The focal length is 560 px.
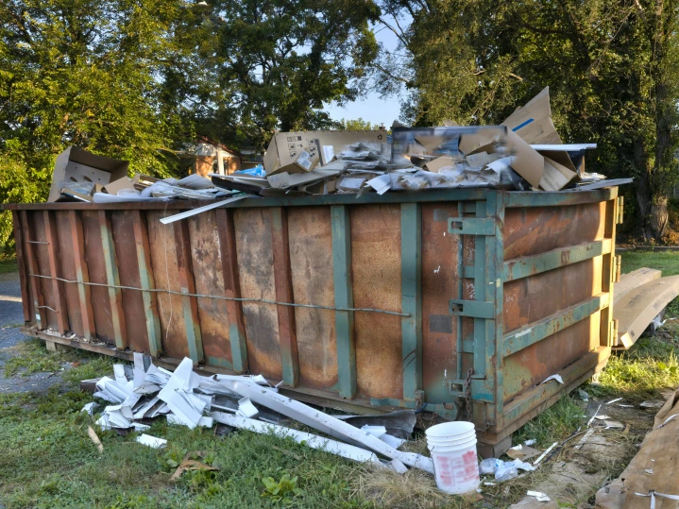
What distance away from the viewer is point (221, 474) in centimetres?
325

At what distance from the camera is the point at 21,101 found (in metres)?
12.8

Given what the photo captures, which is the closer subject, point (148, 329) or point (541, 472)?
point (541, 472)

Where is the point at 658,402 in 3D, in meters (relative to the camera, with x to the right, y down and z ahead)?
(2.30, 1.07, 4.07)

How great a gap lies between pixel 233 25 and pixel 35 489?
21.6 meters

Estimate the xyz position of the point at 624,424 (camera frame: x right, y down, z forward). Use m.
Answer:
(1.91, 1.14, 3.77)

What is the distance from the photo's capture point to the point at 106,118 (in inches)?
527

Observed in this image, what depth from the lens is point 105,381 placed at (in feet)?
14.9

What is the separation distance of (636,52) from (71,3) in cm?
1391

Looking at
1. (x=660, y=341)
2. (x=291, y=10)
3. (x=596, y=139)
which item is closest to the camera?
(x=660, y=341)

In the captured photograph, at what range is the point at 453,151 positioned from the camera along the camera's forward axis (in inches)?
157

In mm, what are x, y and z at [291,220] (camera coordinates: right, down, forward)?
(-338, -238, 3940)

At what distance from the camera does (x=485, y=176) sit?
3.24 meters

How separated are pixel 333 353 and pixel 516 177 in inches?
65.3

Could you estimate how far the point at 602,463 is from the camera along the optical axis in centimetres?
323

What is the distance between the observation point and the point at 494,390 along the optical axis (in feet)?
10.4

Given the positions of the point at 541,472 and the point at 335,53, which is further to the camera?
the point at 335,53

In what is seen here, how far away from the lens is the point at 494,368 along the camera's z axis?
10.4ft

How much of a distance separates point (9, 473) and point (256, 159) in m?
23.6

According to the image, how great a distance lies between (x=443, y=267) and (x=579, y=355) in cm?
177

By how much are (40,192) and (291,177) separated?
1113 cm

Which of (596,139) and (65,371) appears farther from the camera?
(596,139)

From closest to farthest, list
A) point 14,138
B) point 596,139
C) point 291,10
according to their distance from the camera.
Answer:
point 14,138 < point 596,139 < point 291,10
